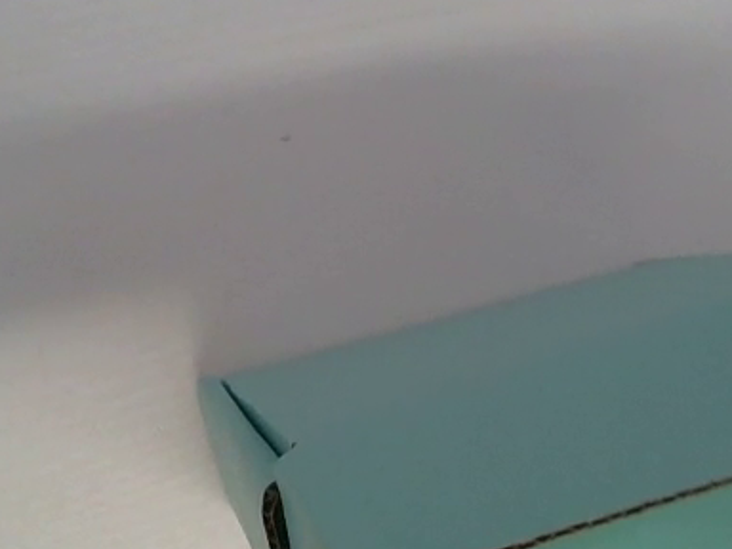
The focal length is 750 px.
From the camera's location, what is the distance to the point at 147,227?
0.205 metres

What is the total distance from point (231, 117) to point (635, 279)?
130 millimetres

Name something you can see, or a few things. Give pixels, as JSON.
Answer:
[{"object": "paper box", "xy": [593, 416]}]

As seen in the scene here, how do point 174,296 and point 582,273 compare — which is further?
point 582,273

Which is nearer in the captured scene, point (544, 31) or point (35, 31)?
point (35, 31)

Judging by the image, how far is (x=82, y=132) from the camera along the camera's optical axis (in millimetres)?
201

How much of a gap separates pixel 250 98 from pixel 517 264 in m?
0.095

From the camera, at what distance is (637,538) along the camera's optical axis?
24.0 cm

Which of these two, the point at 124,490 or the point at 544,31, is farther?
the point at 544,31

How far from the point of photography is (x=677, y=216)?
0.255m

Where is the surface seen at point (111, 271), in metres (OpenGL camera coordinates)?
(-0.069, 0.001, -0.201)

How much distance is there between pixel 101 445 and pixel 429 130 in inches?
5.18

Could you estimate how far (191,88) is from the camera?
21.0 centimetres

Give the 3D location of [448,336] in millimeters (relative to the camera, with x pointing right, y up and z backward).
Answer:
(23, -18, -210)

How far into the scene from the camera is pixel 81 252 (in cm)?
19.9

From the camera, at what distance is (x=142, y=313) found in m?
0.203

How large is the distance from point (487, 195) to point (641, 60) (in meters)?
0.072

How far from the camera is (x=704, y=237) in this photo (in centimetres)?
25.8
